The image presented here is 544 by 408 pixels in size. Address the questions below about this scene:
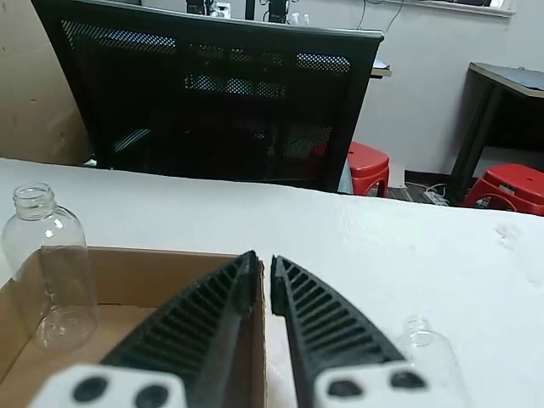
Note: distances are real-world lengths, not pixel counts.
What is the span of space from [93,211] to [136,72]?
0.773ft

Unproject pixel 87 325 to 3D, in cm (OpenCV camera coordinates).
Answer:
(-12.5, 7.8, 24.8)

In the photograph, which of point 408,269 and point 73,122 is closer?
point 408,269

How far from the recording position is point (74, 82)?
0.585 metres

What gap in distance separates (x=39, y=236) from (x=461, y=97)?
220.0 centimetres

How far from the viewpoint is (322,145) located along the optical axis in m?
0.619

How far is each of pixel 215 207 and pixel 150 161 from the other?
11.39 inches

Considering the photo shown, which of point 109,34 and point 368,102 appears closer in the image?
point 109,34

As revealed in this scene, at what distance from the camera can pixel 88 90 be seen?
0.586 metres

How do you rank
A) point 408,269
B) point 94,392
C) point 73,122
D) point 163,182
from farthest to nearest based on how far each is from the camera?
point 73,122
point 163,182
point 408,269
point 94,392

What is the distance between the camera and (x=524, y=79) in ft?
5.662

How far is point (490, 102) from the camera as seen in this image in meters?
1.876

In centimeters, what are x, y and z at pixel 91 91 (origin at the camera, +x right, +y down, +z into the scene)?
(-28.7, -17.2, 58.4)

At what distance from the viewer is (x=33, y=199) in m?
0.202

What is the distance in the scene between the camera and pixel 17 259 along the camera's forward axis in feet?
0.687

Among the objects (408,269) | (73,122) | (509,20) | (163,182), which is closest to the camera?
(408,269)

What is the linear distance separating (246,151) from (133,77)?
0.197 meters

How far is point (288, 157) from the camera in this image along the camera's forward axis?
63.8cm

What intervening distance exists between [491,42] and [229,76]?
188.9cm

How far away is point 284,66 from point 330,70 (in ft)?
0.197

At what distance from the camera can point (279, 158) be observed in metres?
0.640

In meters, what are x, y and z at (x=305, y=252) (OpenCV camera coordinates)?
(0.025, 0.047, 0.372)

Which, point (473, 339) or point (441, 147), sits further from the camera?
point (441, 147)
